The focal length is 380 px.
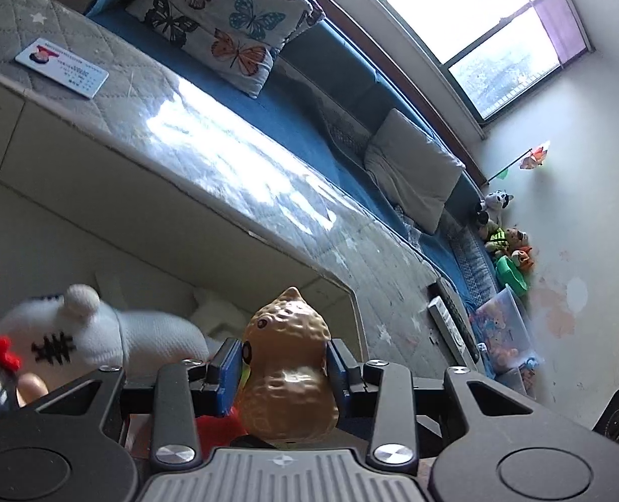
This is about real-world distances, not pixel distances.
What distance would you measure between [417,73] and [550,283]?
1.620 meters

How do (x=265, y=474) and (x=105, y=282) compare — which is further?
(x=105, y=282)

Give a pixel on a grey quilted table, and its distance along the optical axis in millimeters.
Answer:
[232, 176], 356 millimeters

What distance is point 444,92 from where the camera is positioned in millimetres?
2448

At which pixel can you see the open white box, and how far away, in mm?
(161, 186), 184 mm

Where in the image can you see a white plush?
(121, 331)

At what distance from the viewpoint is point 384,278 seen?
19.31 inches

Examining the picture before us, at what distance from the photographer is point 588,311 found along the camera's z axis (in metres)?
1.665

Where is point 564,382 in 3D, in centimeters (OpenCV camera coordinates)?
(140.7, 70.1, 160.4)

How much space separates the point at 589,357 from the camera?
5.103 feet

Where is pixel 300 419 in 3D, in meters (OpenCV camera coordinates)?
(-0.003, 0.064, 0.131)

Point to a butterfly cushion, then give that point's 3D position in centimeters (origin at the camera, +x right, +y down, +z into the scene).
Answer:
[227,10], at (-28.5, -88.4, 113.9)

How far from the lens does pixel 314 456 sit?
6.1cm

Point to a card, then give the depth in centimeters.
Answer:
(62,68), 24.5 centimeters

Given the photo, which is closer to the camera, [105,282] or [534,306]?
[105,282]

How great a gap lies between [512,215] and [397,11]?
5.217 feet

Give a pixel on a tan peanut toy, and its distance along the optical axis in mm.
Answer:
(290, 382), 136 mm

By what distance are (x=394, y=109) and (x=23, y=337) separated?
6.299 ft

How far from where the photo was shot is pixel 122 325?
0.482 feet

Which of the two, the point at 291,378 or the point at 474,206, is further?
the point at 474,206

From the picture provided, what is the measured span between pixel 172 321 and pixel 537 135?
297.3 centimetres

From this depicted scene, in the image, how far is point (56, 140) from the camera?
15.2 cm

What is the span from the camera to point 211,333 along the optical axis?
0.678ft
